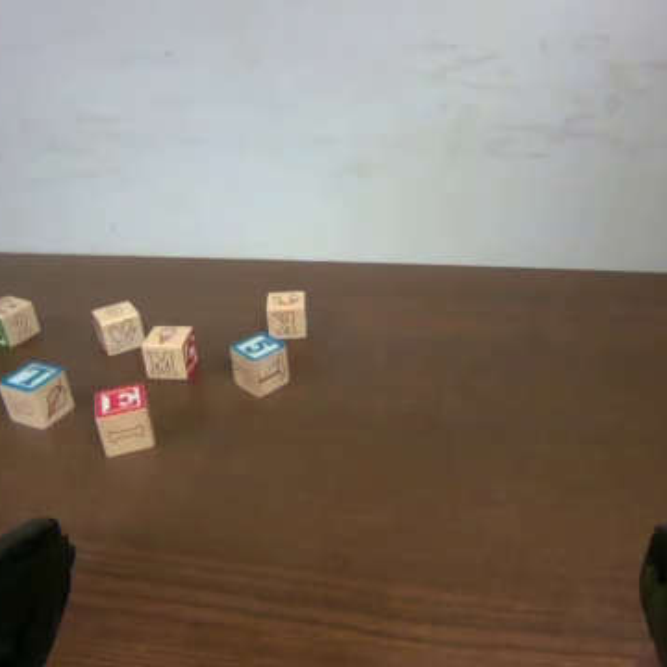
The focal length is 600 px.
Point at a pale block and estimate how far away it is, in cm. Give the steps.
Pixel: (37, 395)
Endpoints: (25, 365), (49, 425)
Apparent size = √((49 - 25)² + (425 - 365)²) = 65 px
Real size ≈ 4.4 cm
Depth = focal length × real size / apparent size = 600 × 4.4 / 65 = 40.6 cm
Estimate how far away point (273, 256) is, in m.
0.643
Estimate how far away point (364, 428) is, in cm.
39.2
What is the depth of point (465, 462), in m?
0.364
